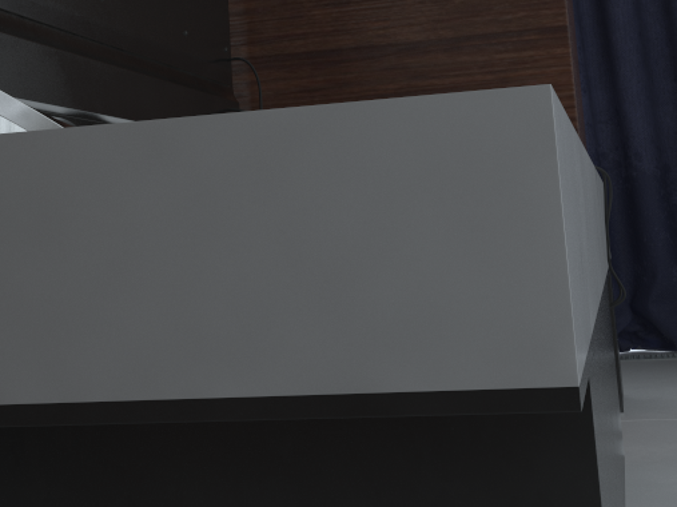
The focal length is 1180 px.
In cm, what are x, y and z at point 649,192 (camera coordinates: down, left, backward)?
(-19, -96, -367)

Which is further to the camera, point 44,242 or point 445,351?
point 44,242

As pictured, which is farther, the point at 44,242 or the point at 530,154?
the point at 44,242

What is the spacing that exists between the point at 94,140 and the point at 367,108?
0.20 m

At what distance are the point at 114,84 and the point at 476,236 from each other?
93cm

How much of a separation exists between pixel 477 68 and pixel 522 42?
0.10 meters

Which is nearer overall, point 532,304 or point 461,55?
point 532,304

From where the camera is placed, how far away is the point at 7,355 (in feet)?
2.74

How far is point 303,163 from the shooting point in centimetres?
78

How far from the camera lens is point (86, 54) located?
151cm

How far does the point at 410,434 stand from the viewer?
37.4 inches

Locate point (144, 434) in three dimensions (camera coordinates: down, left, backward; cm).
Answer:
(15, 16, -100)

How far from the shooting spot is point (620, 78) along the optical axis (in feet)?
12.1

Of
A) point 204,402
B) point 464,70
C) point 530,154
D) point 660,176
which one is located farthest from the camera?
point 660,176

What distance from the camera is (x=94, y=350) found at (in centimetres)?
82

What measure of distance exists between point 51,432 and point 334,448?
24 centimetres

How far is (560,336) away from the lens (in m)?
0.75

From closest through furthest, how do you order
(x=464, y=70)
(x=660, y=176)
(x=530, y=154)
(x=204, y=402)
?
(x=530, y=154)
(x=204, y=402)
(x=464, y=70)
(x=660, y=176)

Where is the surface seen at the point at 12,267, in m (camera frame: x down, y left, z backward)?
(0.01, 0.23, -0.83)

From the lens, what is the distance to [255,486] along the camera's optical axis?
981mm

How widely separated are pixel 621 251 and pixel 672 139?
0.39 metres

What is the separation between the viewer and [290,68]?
225cm

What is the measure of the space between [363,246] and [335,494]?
271 millimetres
